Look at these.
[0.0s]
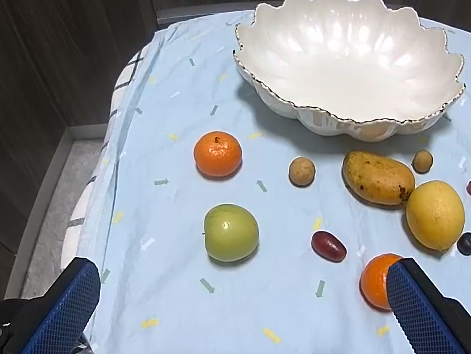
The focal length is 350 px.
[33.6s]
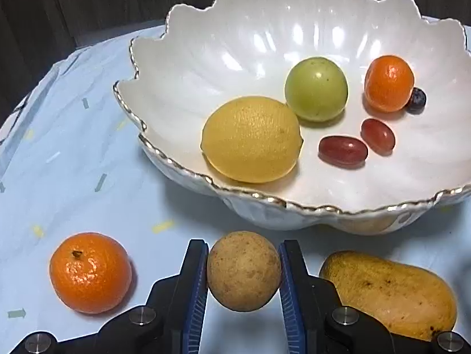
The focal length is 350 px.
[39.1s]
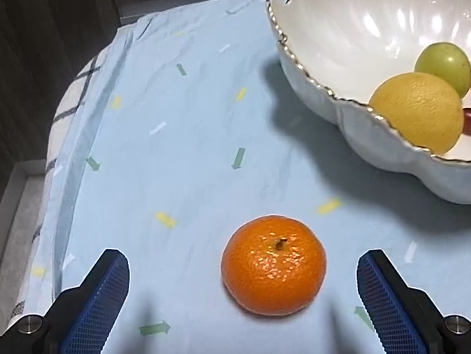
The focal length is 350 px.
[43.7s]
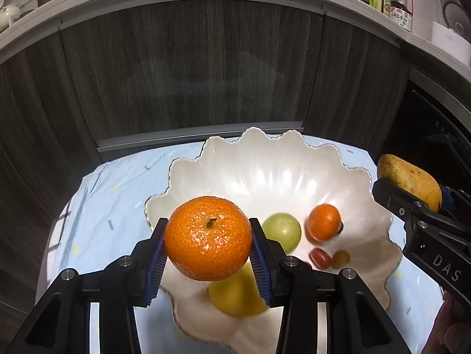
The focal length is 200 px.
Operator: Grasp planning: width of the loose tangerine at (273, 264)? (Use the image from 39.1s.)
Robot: 0.046 metres, roughly.
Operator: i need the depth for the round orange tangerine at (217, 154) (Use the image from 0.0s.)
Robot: It's roughly 0.331 metres from the lens.
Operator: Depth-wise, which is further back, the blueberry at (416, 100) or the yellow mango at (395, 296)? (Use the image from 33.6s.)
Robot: Looks like the blueberry.
